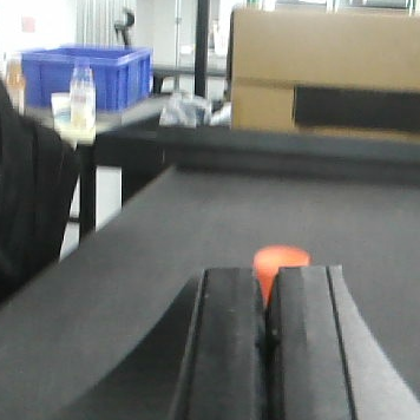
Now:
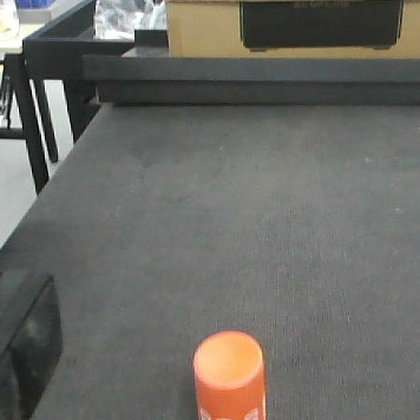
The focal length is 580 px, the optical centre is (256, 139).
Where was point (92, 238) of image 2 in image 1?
[157, 237]
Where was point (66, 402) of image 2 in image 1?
[135, 319]
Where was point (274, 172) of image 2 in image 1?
[315, 214]
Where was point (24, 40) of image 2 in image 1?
[97, 134]
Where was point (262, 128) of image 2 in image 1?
[306, 189]
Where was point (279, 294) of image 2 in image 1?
hidden
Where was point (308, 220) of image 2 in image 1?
[345, 242]
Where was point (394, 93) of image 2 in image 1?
out of view
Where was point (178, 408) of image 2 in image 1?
hidden
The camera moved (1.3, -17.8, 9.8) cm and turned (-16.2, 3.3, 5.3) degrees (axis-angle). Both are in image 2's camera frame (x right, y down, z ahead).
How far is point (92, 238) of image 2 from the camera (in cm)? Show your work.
In image 1: (157, 237)
Lens distortion: small
Without the rotation = (157, 237) rotated by (16.2, -3.3, -5.3) degrees = (125, 82)
Shift in y = 82 − 238 = -156 px
Pixels from centre = 82 − 139 = -57 px
Depth = (focal length × move down − pixels from centre × move ahead) ÷ shift = (580 × (-17.8) − (-57) × 9.8) ÷ (-156) = (-10324 − (-558.6)) ÷ (-156) = -9765.4 ÷ (-156) = 62.6 cm
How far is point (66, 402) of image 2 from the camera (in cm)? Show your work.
In image 1: (135, 319)
Lens distortion: small
Without the rotation = (135, 319) rotated by (16.2, -3.3, -5.3) degrees = (115, 162)
Shift in y = 162 − 402 = -240 px
Pixels from centre = 162 − 139 = 23 px
Depth = (focal length × move down − pixels from centre × move ahead) ÷ shift = (580 × (-17.8) − 23 × 9.8) ÷ (-240) = (-10324 − 225.4) ÷ (-240) = -10549.4 ÷ (-240) = 44.0 cm
